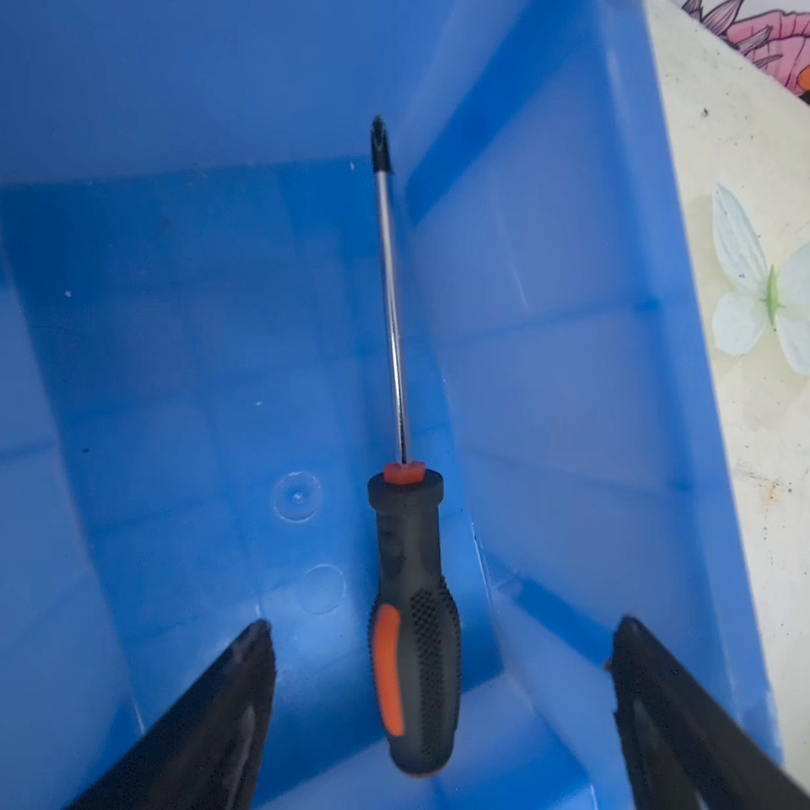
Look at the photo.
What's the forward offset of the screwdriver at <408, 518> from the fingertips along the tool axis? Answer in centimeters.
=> 4.1 centimeters ahead.
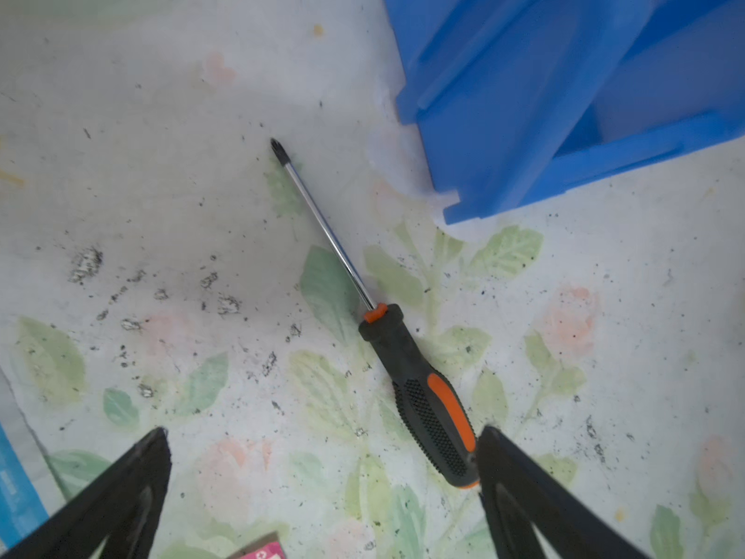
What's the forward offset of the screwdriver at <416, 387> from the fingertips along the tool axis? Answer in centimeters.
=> 5.2 centimeters ahead.
